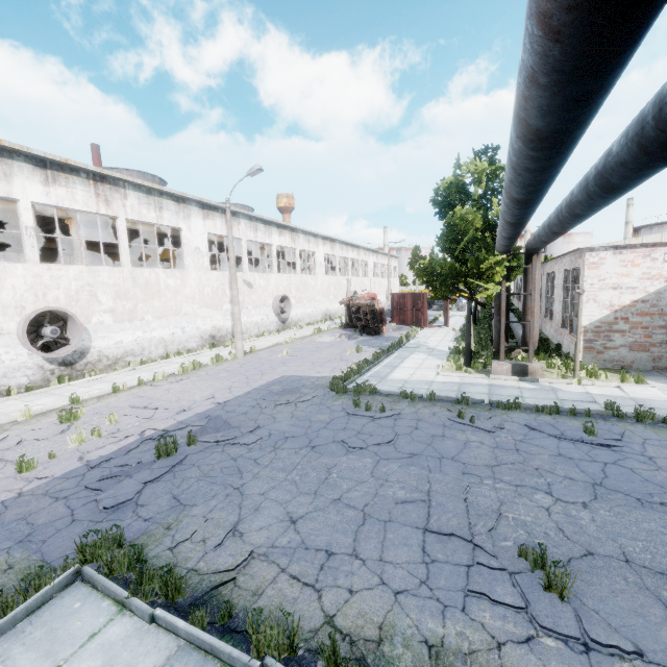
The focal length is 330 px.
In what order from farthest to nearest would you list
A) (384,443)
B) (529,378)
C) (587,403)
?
(529,378)
(587,403)
(384,443)

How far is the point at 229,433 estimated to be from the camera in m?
9.11

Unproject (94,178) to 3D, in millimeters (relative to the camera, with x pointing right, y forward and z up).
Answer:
(-11744, 16375, 7599)

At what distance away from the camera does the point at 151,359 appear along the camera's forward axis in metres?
19.3

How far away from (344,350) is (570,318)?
1184cm

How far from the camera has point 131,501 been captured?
6.22m

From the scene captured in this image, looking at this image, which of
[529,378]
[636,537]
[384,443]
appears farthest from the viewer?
[529,378]

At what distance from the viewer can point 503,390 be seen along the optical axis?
11.7 meters

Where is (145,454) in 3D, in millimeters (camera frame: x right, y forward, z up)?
(-4543, 8055, -2932)

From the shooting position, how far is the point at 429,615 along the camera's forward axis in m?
3.84

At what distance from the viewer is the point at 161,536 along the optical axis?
5.30m

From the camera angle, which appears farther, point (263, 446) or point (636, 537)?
point (263, 446)

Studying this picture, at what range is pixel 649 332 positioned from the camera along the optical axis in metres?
13.2

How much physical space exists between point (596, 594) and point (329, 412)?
716cm

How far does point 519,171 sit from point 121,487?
8.43 m

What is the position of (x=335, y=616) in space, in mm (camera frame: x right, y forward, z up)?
(18, 3875, -3288)

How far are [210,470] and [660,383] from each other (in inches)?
588

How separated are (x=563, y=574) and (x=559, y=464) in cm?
356

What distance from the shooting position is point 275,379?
14.4 meters

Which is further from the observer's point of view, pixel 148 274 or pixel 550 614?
pixel 148 274

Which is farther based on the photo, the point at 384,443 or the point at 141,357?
the point at 141,357

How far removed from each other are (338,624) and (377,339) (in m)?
21.1

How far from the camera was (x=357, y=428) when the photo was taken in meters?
9.02
